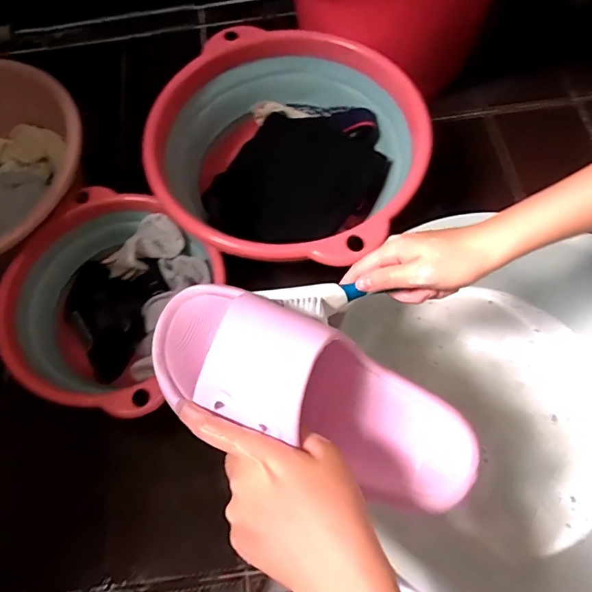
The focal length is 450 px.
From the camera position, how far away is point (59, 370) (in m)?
0.557

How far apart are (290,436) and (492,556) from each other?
0.353 m

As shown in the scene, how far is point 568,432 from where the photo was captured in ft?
1.707

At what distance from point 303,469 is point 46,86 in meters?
0.637

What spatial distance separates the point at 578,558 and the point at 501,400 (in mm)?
173

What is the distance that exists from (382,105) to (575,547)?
23.37 inches

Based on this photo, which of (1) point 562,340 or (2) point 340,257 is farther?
(1) point 562,340

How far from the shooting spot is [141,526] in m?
0.671

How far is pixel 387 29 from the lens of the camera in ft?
2.096

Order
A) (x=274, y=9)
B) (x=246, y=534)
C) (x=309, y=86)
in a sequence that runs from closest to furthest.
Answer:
(x=246, y=534) < (x=309, y=86) < (x=274, y=9)

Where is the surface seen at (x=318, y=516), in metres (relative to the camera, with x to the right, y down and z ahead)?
(0.012, 0.122, 0.248)

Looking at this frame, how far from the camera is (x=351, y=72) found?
65.3 cm

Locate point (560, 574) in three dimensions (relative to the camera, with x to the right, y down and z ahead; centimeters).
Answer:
(27.6, 29.0, 46.6)

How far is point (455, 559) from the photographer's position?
48.4 centimetres

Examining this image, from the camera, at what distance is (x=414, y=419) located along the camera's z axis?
1.091ft

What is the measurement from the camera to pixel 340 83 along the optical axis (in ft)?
2.183

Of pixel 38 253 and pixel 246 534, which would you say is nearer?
pixel 246 534

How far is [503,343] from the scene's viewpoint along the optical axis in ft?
1.858

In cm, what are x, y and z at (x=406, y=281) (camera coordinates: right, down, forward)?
(8.7, -1.2, 35.1)

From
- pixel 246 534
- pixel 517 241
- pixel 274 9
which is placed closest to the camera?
pixel 246 534

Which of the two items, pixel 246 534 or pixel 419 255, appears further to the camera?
pixel 419 255

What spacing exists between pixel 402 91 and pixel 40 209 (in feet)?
1.617

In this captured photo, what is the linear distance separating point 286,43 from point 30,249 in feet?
1.467
